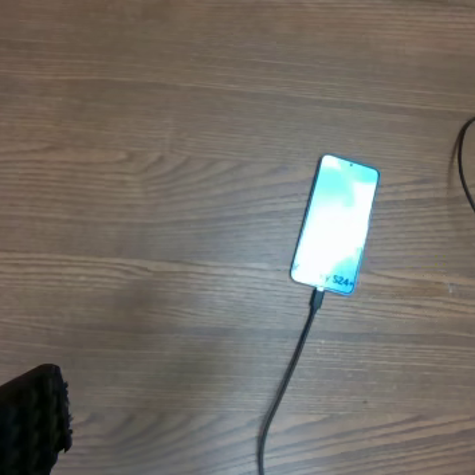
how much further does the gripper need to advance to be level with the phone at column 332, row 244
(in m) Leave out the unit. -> 0.380
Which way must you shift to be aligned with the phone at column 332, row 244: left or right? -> right
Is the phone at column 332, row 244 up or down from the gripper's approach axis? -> down
